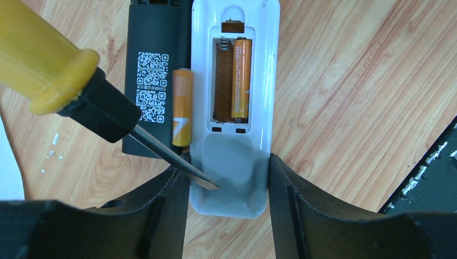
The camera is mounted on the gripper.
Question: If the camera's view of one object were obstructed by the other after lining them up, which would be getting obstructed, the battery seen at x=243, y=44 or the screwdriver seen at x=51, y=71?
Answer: the battery

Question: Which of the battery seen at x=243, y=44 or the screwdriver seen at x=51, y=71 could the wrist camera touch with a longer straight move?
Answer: the battery

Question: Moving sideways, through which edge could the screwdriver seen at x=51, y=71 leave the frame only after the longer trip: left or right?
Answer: right

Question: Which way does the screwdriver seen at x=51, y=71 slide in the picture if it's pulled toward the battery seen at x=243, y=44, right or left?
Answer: right

